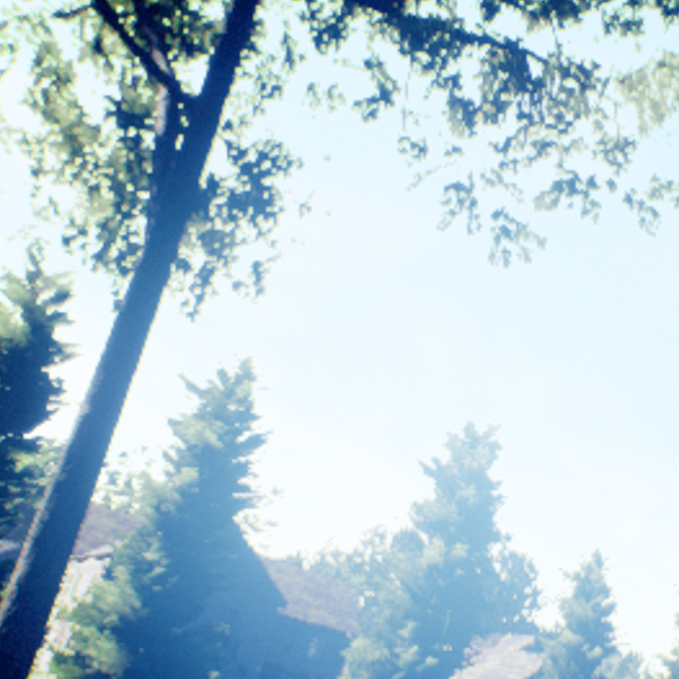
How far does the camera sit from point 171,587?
82.8 feet

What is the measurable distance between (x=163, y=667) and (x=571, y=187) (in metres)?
18.4

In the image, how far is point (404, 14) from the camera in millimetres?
14128

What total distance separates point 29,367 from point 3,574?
227 inches

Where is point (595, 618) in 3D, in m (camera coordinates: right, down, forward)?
(10.70, 11.76, 32.17)

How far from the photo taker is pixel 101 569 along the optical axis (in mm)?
49344

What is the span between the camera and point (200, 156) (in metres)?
13.7

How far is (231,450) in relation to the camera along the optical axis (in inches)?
1108

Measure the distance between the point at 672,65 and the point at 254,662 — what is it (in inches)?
1688

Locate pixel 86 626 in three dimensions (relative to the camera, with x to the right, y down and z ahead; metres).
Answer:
(-7.30, 8.77, 26.03)

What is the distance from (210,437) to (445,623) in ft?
33.7

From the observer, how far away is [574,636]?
3197 cm

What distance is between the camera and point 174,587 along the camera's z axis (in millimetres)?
25257

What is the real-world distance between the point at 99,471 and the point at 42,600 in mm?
1914

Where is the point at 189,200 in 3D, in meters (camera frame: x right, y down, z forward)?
(-2.10, -2.01, 13.76)

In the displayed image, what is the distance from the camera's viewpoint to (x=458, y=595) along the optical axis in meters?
29.5

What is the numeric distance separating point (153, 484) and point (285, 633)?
38.5 meters

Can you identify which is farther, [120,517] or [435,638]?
[120,517]

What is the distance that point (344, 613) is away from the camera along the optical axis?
212 feet
